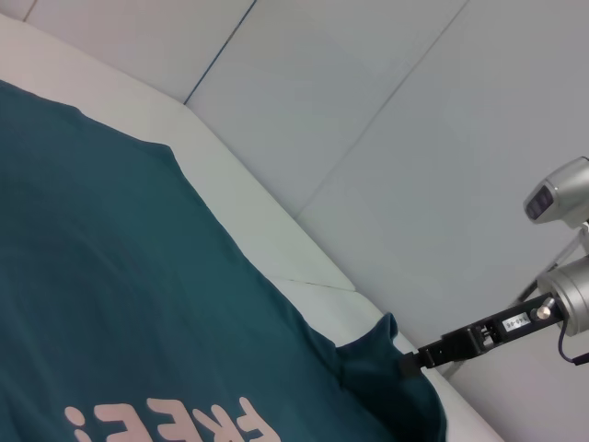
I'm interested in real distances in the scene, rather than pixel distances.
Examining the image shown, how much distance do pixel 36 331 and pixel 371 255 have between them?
66.3cm

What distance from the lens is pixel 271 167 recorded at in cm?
107.9

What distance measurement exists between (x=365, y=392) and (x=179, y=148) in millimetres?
506

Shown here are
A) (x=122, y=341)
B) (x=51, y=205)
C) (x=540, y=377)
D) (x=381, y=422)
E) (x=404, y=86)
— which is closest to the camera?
(x=122, y=341)

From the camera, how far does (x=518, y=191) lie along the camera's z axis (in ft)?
2.71

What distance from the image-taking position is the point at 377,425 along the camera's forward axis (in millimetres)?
560

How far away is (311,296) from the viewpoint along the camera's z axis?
2.444 feet

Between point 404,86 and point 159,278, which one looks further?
point 404,86

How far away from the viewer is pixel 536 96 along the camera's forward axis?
817 millimetres

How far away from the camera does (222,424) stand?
0.40m

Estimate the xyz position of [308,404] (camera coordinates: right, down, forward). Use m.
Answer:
(0.018, 0.161, 0.504)

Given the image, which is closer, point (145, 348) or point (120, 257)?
point (145, 348)

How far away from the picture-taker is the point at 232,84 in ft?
3.77

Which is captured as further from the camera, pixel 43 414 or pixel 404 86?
pixel 404 86

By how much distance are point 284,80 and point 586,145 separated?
1.767 ft

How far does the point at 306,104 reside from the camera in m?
1.04

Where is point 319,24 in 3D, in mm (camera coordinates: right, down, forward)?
(58, -368, 1037)

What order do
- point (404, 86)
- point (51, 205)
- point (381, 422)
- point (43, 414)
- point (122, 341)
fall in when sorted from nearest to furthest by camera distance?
1. point (43, 414)
2. point (122, 341)
3. point (51, 205)
4. point (381, 422)
5. point (404, 86)

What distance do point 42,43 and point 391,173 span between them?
0.58m

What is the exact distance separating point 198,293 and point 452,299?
475 mm

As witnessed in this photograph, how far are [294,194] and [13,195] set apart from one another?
629 mm

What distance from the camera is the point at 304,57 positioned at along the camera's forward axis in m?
1.05

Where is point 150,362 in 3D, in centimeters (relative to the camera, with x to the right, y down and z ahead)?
(-9.8, 9.8, 40.0)
